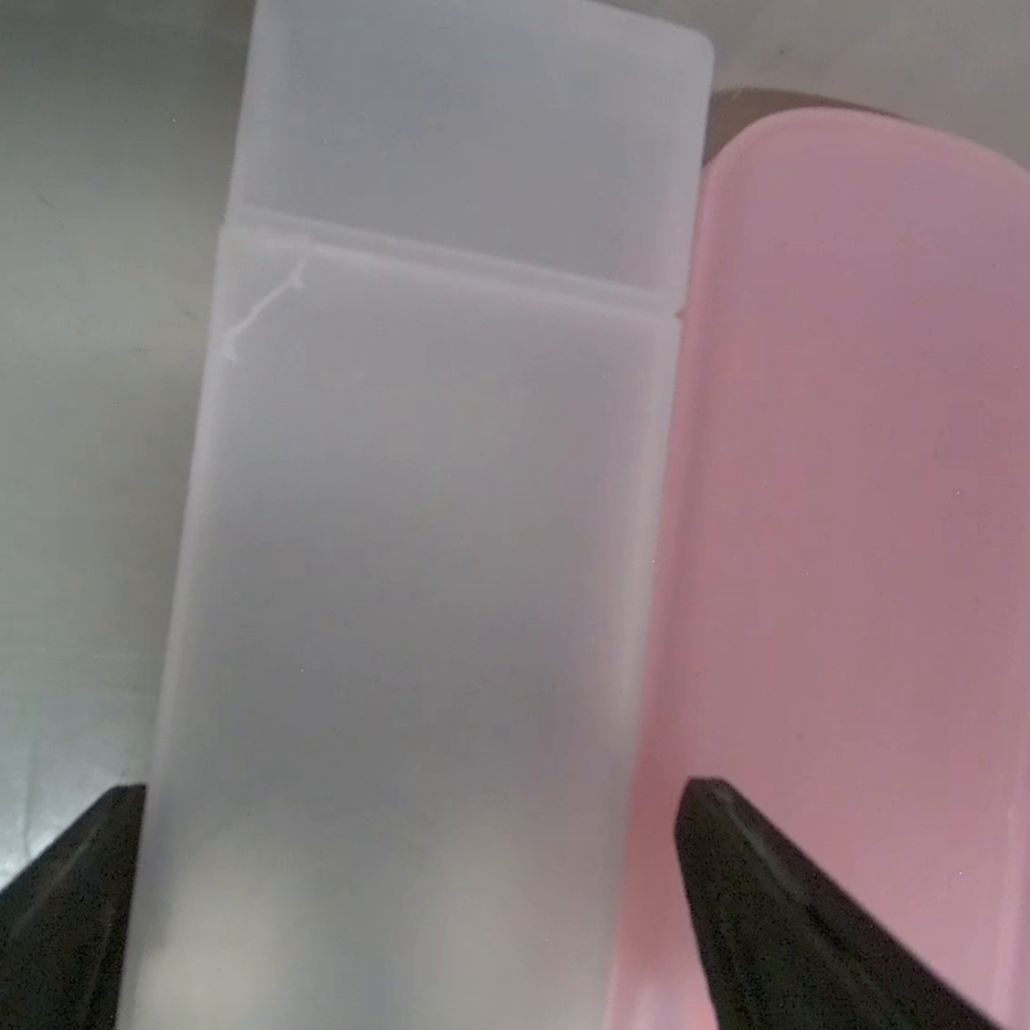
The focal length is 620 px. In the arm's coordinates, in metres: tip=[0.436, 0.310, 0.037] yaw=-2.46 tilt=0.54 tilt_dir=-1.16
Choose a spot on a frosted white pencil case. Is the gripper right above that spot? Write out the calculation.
Frosted white pencil case: at (409, 549)
Where the gripper would land: (422, 791)
Gap right in the image ≈ -0.003 m
Gap up in the image ≈ 0.040 m
Image right, in the arm's axes = (cos(yaw), sin(yaw)) = (cos(-2.46), sin(-2.46)) = (-0.777, -0.630)
Image up, in the arm's axes = (-sin(yaw), cos(yaw)) = (0.630, -0.777)
Move = gap right * image right + gap up * image up = -0.003 * (-0.777, -0.630) + 0.040 * (0.630, -0.777) = (0.028, -0.029) m
Target = tip + move = (0.436, 0.310) + (0.028, -0.029) = (0.464, 0.281) m
Length of the move = sqrt(0.028^2 + (-0.029)^2) = 0.040 m
Lined up (within 0.02 m)? 0.040 >= 0.02, so no
